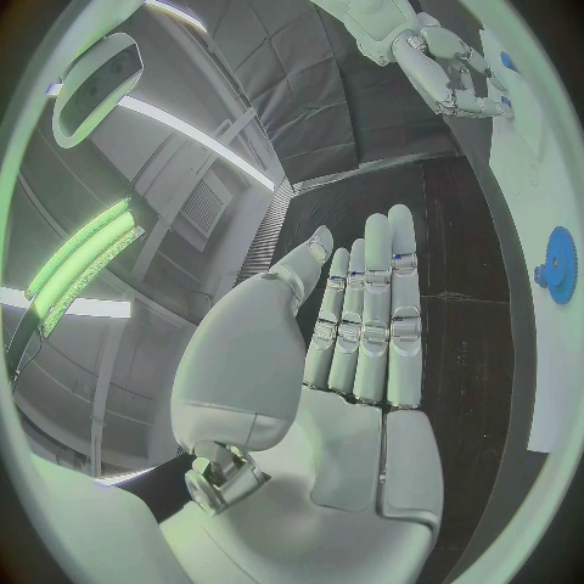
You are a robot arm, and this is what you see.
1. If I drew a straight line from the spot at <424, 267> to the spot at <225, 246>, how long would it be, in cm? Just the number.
168.9
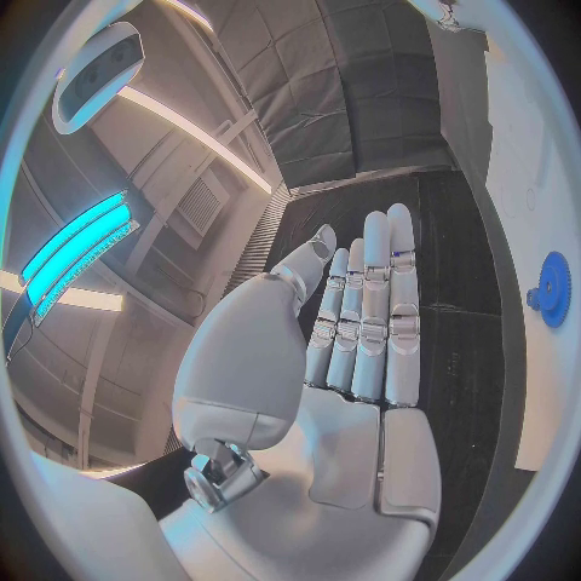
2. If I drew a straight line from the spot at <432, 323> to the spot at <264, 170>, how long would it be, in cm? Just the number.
236.9
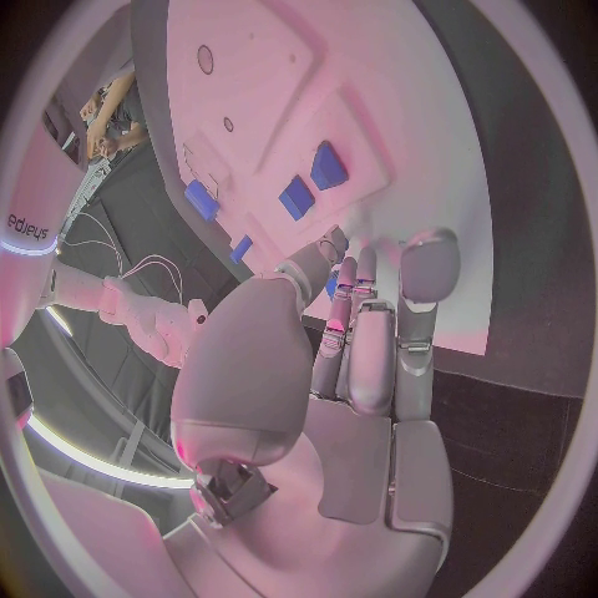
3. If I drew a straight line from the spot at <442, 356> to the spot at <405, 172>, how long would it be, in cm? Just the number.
19.2
